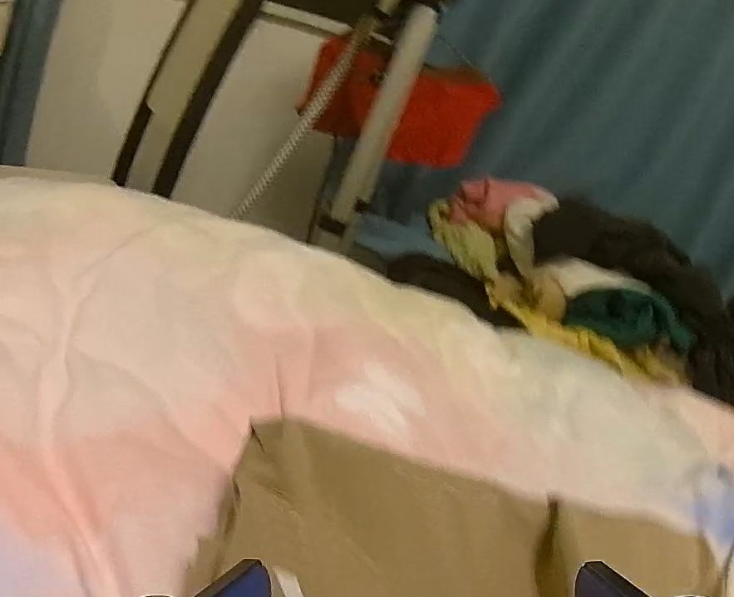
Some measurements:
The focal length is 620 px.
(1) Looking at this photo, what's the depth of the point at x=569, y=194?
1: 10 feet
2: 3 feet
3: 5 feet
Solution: 3
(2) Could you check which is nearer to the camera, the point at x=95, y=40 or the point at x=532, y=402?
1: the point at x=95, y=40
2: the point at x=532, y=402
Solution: 2
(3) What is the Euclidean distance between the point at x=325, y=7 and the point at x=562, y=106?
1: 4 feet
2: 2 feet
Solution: 2
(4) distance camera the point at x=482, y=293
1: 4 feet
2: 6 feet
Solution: 1
